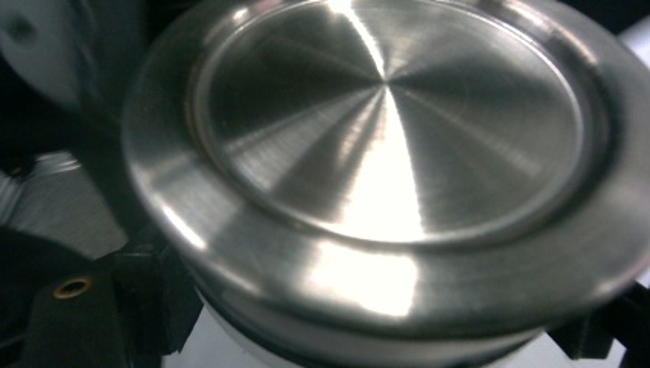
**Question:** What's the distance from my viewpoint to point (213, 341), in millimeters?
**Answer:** 180

